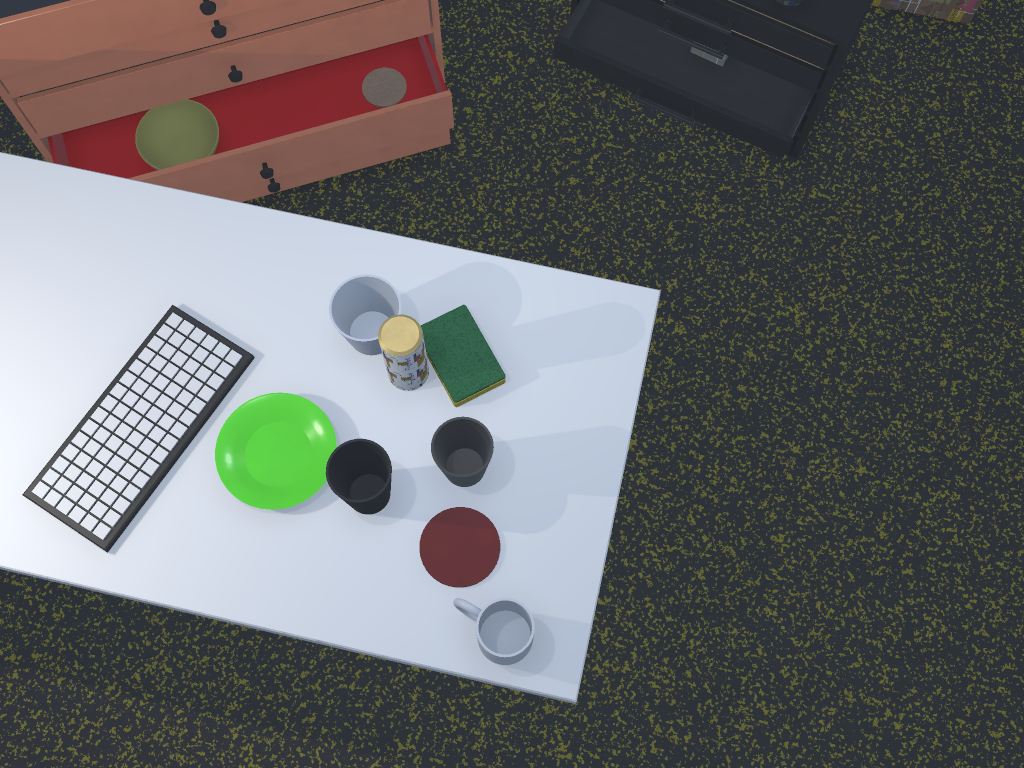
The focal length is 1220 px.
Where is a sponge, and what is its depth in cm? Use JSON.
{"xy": [461, 356], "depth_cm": 155.1}
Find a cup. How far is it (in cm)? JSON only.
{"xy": [360, 475], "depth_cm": 151.9}
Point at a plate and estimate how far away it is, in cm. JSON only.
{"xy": [275, 450], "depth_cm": 153.1}
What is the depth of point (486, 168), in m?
2.70
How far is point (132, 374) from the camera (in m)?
1.55
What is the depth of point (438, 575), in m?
1.48
